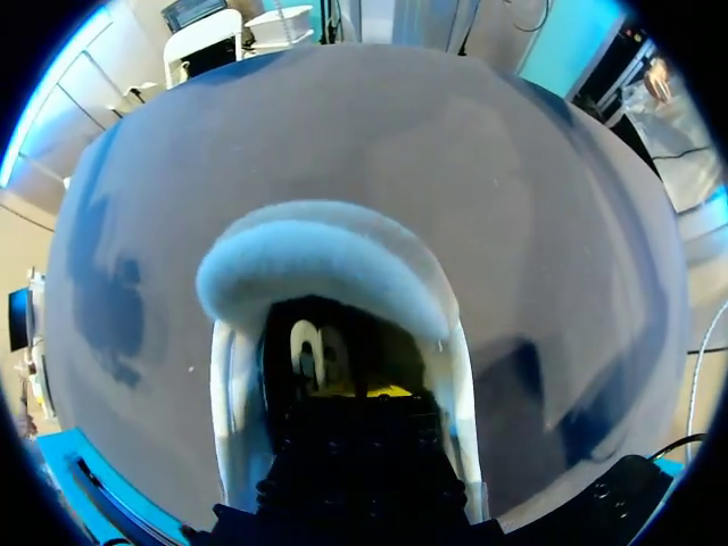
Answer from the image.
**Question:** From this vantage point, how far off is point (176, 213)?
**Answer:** 165 mm

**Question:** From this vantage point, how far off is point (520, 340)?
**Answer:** 141 mm

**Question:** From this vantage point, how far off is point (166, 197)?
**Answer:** 169 mm

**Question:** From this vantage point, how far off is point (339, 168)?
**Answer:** 166 mm

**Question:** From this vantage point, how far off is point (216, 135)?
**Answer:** 179 mm

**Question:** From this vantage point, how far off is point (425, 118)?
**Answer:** 175 mm

